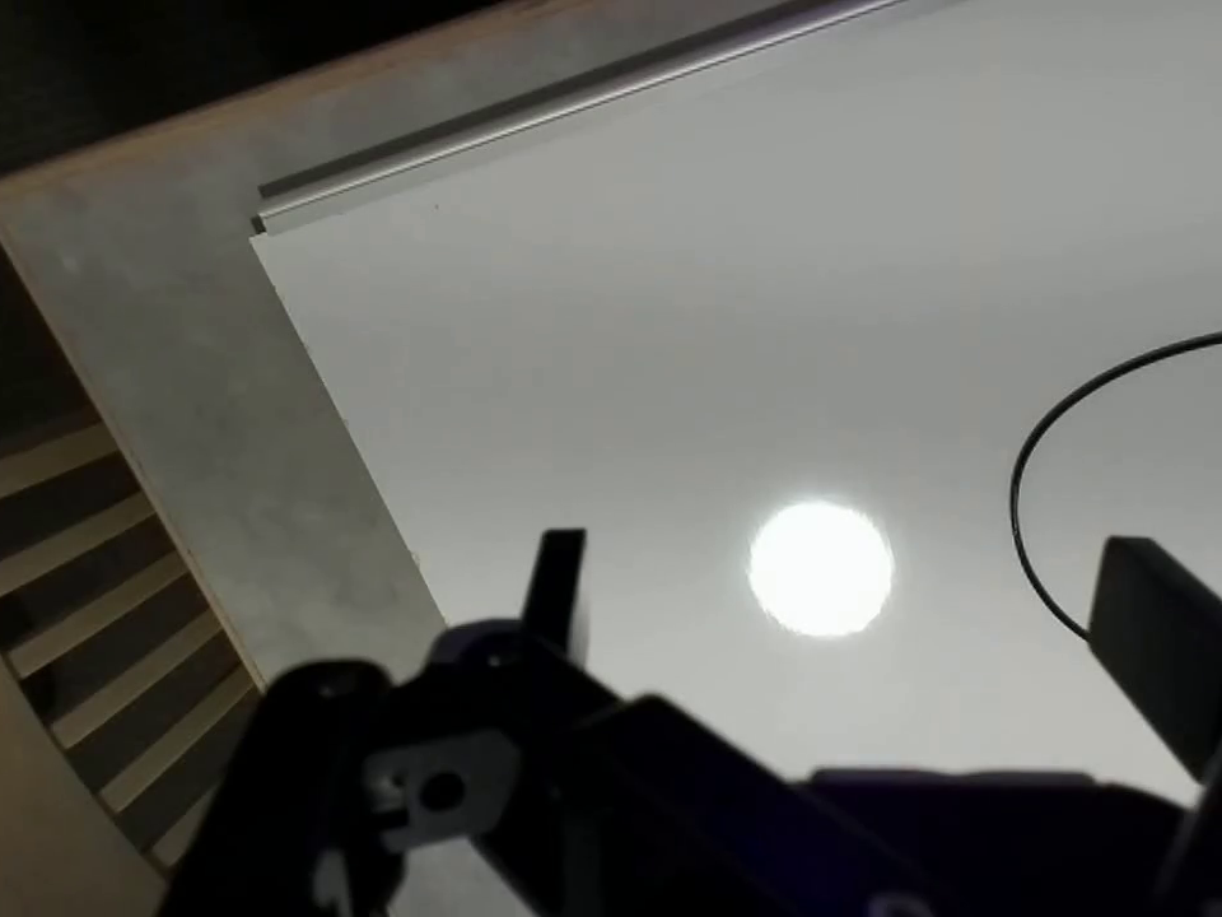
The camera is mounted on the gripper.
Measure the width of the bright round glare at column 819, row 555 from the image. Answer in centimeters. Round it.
It measures about 9 cm.
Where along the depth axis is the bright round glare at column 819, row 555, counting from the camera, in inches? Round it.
The bright round glare at column 819, row 555 sits about 23 in away.
